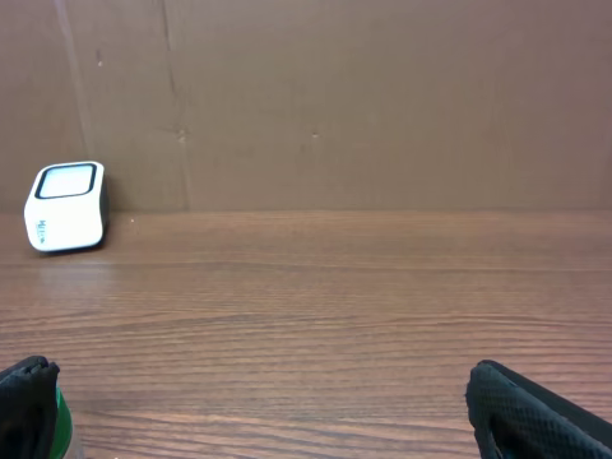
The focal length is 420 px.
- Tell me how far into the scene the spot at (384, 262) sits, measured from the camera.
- 49.2 cm
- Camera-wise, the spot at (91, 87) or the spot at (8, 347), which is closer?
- the spot at (8, 347)
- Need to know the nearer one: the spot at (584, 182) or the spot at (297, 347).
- the spot at (297, 347)
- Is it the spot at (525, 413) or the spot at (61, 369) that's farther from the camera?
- the spot at (61, 369)
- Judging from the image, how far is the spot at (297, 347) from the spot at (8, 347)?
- 26.3 cm
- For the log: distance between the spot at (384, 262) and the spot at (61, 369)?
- 34.6 cm
